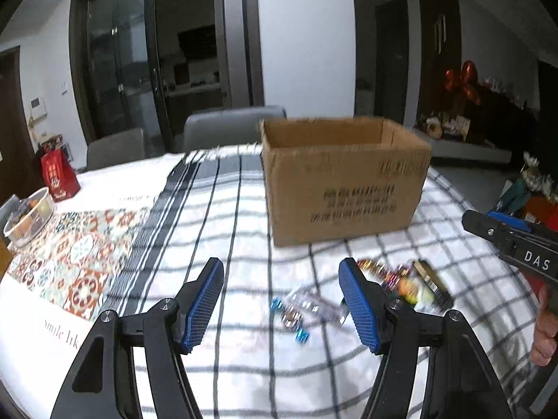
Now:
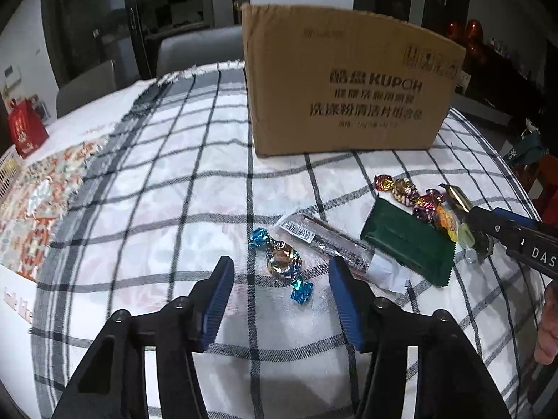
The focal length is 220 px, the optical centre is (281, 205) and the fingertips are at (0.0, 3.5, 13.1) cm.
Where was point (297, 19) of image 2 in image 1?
[300, 161]
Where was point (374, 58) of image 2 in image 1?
[355, 177]
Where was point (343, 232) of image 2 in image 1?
[329, 301]
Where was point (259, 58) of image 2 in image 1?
[275, 187]
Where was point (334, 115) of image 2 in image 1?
[328, 220]
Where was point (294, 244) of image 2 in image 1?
[298, 309]
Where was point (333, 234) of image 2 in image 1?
[322, 303]
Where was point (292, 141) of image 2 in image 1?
[299, 236]
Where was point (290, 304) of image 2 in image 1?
[295, 344]
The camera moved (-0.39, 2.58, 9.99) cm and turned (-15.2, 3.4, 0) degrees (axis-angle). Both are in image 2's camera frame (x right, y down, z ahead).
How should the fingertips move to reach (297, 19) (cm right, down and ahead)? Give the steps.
Match in image 1: (300, 161)
Lens distortion: too large to triangulate
Depth by eye ≈ 11.7 cm
Right of the camera ≈ 1.2 cm
Down from the camera ≈ -13.5 cm
Offset = (right, down, depth) − fingertips = (1.2, -13.5, 11.7) − (0.0, 3.5, 13.1) = (1.2, -17.0, -1.4) cm
Between the fingers? no
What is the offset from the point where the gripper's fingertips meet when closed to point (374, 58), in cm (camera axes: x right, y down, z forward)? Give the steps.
Match in image 1: (355, 177)
Lens distortion: too large to triangulate
Depth by eye ≈ 14.4 cm
Right of the camera ≈ 8.0 cm
Down from the camera ≈ -12.5 cm
Offset = (right, down, depth) − fingertips = (8.0, -12.5, 14.4) − (0.0, 3.5, 13.1) = (8.0, -16.0, 1.3) cm
Between the fingers? no
